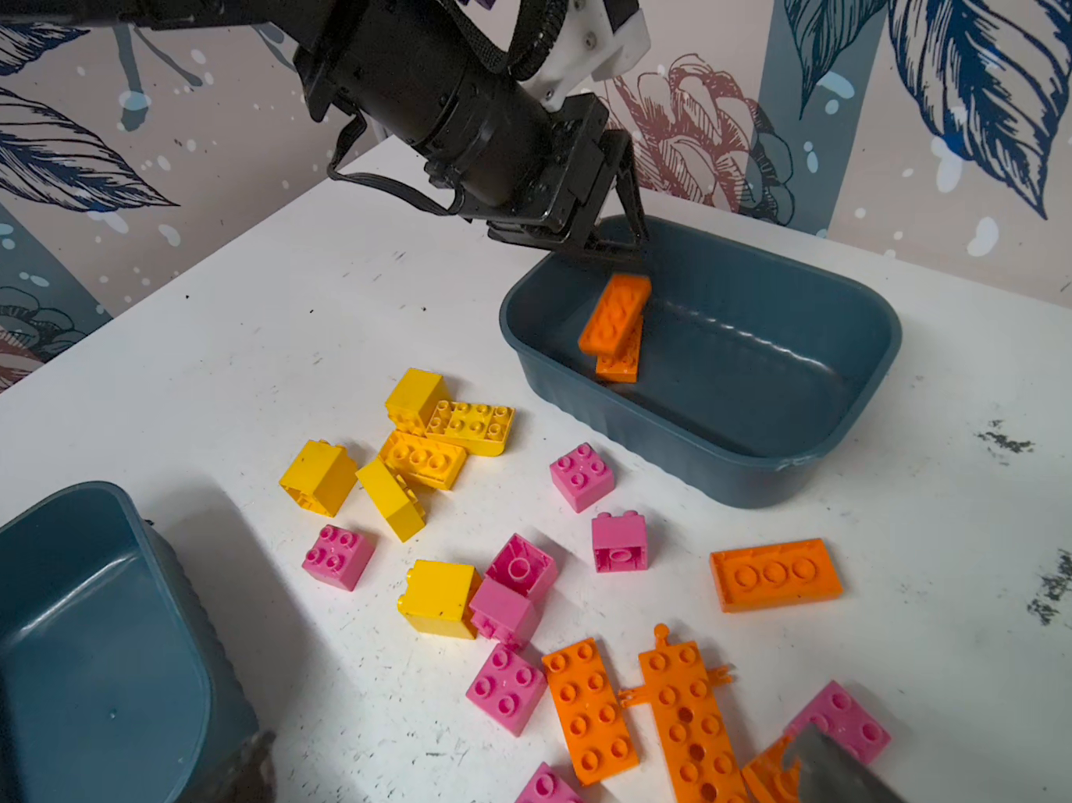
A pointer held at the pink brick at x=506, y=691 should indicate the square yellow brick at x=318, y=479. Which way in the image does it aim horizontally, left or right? left
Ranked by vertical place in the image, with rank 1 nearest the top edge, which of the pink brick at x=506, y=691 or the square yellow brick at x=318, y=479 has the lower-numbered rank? the square yellow brick
